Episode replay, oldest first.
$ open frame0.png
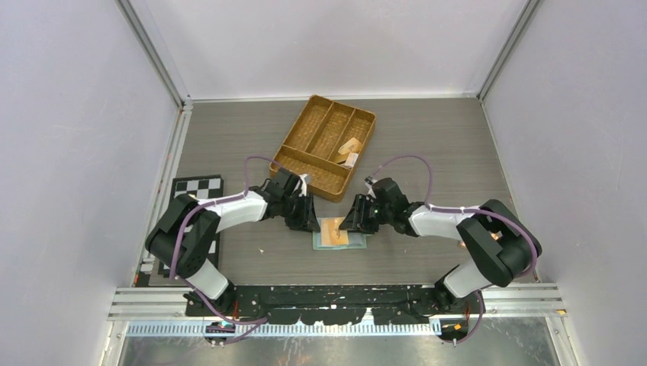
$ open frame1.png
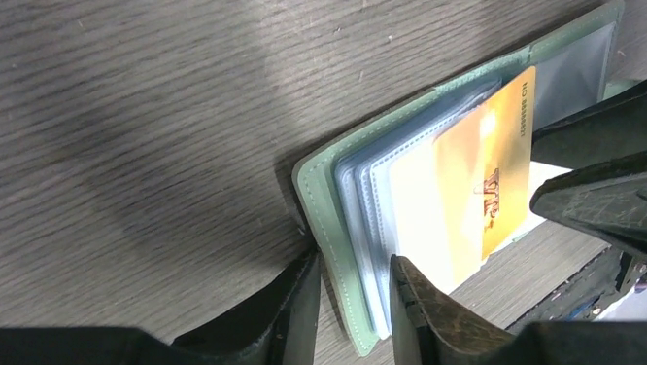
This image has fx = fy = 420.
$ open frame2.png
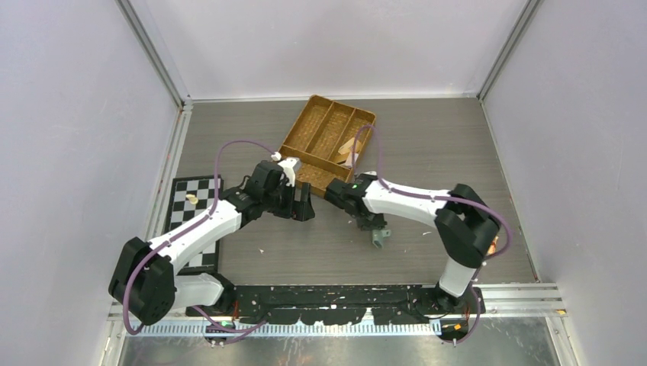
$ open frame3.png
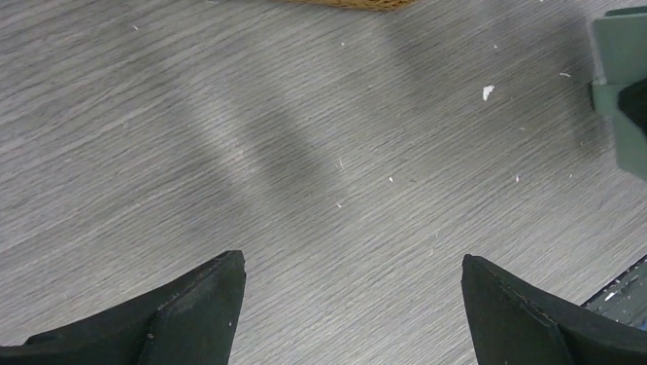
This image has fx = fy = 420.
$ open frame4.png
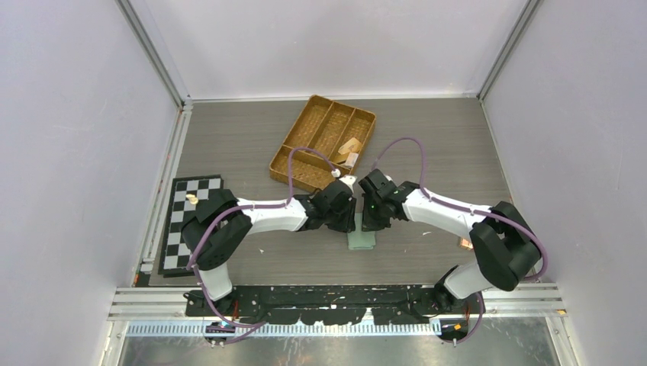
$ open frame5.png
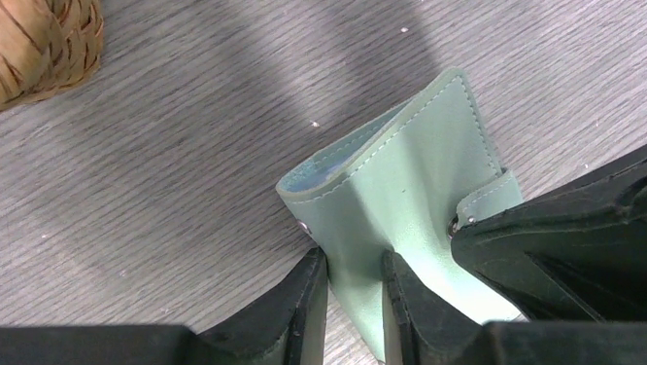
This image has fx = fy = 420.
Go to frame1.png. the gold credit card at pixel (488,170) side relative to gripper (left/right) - Right.
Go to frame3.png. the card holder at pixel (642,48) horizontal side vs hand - Right.
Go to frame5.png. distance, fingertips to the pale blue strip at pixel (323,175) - 3 centimeters.
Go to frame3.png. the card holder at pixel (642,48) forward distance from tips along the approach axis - 13 centimeters.
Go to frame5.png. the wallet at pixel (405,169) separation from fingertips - 4 centimeters.
